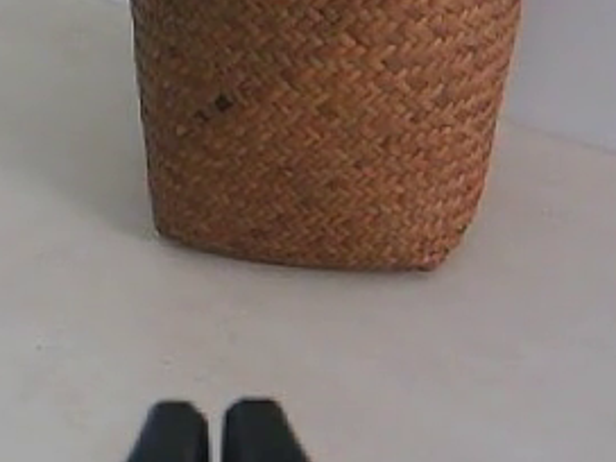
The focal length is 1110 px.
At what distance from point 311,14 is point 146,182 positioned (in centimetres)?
21.6

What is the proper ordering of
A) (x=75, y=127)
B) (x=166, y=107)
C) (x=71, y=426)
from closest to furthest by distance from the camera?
(x=71, y=426) → (x=166, y=107) → (x=75, y=127)

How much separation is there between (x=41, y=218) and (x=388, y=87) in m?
0.23

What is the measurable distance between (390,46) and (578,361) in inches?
7.07

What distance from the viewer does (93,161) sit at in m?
0.70

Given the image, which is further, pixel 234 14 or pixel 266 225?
pixel 266 225

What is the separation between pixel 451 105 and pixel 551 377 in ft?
0.46

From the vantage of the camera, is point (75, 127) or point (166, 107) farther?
point (75, 127)

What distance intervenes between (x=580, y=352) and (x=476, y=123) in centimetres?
12.5

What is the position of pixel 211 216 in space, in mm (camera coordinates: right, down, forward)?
(-52, -8, 599)

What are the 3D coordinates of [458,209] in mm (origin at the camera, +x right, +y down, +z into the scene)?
(80, -12, 605)

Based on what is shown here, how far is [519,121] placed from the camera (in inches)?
30.04

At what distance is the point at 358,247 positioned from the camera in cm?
59.3

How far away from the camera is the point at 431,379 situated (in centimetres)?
54.4

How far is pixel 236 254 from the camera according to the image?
0.61 metres

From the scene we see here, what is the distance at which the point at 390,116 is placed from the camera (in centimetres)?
54.7

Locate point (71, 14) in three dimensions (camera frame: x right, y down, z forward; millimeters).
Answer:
(-196, -179, 907)

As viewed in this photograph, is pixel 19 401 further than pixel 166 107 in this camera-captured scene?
No

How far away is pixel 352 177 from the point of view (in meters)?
0.57

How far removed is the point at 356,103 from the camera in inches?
21.25

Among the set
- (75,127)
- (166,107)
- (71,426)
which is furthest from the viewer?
(75,127)

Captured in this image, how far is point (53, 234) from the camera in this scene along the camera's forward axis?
63.4 cm

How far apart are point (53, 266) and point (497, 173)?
0.28m
